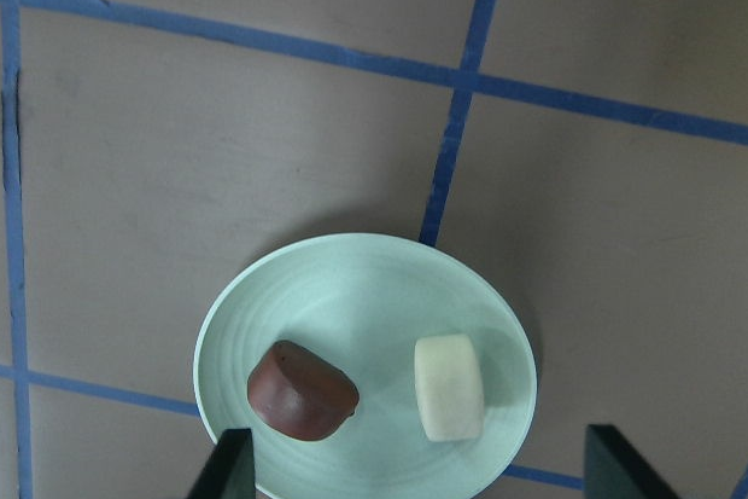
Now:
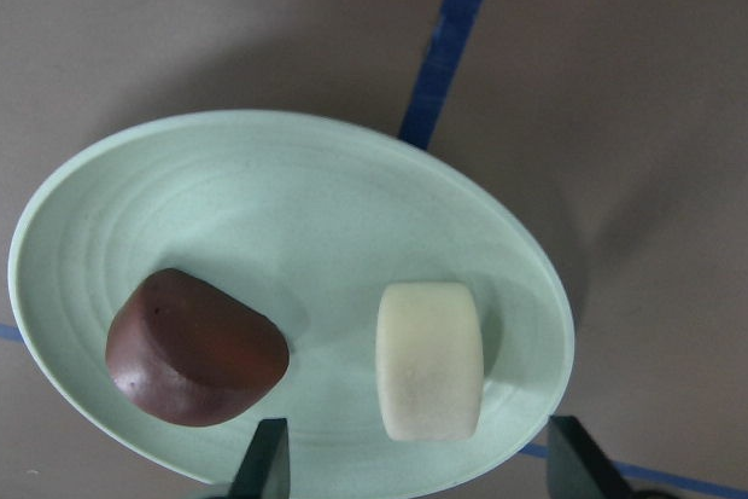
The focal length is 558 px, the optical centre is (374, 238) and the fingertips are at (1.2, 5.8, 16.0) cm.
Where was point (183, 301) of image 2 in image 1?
[296, 355]
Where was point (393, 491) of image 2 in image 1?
out of view
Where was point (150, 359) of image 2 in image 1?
[279, 388]
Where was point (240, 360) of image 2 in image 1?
[332, 389]
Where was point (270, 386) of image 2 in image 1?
[350, 412]
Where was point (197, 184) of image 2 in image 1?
[305, 284]
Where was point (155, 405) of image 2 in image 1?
[280, 421]
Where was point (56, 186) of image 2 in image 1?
[234, 286]
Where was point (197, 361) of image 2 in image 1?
[308, 385]
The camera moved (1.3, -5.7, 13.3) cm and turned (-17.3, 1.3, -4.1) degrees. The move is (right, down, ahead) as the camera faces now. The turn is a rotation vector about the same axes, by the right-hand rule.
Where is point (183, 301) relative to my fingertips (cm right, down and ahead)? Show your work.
In image 1: (296, 355)
Lens distortion: small
With the camera's turn undone = (296, 355) rotated by (17.3, -1.3, 4.1) degrees = (282, 179)
Shift in y = 179 - 301 = -122 px
Pixels from centre = 179 - 238 = -59 px
Depth = (focal length * move down - pixels from centre * move ahead) / shift = (558 * (-5.7) - (-59) * 13.3) / (-122) = (-3180.6 - (-784.7)) / (-122) = -2395.9 / (-122) = 19.6 cm
Right of the camera = (x - centre x) * depth / focal length = (183 - 374) * 19.6 / 558 = -6.7 cm
Down from the camera = (y - centre y) * depth / focal length = (301 - 238) * 19.6 / 558 = 2.2 cm
Offset = (right, down, depth) - fingertips = (-6.7, 2.2, 19.6) - (1.2, 5.8, 16.0) = (-7.9, -3.6, 3.6) cm
Between the fingers? no
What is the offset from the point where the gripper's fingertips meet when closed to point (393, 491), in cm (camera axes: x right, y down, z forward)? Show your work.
In image 1: out of view, so can't triangulate
Depth ≈ 25.3 cm
Right of the camera = (x - centre x) * depth / focal length = (393 - 374) * 25.3 / 558 = 0.9 cm
Down from the camera = (y - centre y) * depth / focal length = (491 - 238) * 25.3 / 558 = 11.5 cm
Offset = (right, down, depth) - fingertips = (0.9, 11.5, 25.3) - (1.2, 5.8, 16.0) = (-0.3, 5.7, 9.3) cm
Between the fingers? no
